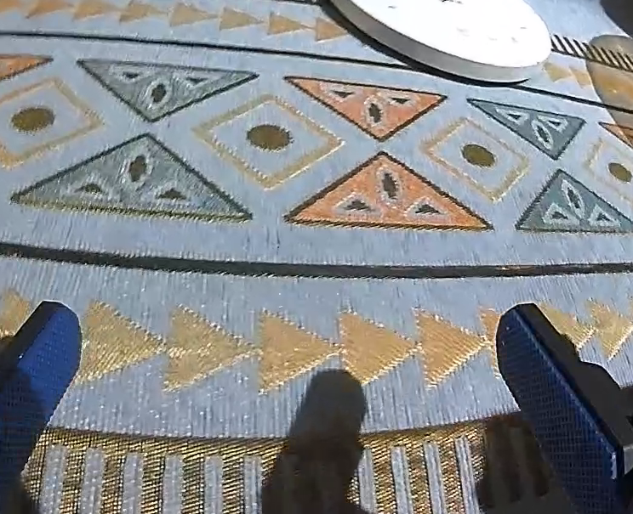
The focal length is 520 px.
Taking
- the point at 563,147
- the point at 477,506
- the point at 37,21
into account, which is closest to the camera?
the point at 477,506

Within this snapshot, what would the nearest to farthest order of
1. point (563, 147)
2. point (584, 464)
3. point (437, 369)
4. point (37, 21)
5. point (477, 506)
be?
point (584, 464)
point (477, 506)
point (437, 369)
point (37, 21)
point (563, 147)

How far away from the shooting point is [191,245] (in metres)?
0.170

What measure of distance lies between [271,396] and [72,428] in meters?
0.057

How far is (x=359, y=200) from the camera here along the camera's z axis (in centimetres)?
20.0

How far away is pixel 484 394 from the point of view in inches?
6.39

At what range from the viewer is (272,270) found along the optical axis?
173 mm

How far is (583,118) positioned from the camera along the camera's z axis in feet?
0.926

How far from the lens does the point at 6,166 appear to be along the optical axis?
16.8cm

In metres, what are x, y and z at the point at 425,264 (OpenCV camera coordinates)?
(0.040, 0.003, 0.189)

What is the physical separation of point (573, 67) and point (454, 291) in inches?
9.40

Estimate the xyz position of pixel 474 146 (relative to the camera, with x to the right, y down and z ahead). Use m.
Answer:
(0.076, -0.051, 0.238)

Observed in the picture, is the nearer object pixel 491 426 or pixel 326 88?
pixel 491 426

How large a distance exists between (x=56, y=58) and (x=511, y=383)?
225 millimetres

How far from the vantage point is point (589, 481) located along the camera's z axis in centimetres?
7.4

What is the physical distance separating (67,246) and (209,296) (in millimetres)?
50

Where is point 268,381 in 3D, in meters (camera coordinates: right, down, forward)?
(-0.013, 0.037, 0.150)

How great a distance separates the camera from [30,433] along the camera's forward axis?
3.39 inches

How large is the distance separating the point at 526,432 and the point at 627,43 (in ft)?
1.300

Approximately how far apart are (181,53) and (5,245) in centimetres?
12.9

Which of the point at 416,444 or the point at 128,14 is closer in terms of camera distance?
the point at 416,444

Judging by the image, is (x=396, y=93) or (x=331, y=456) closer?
(x=331, y=456)

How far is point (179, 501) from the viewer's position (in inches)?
4.85
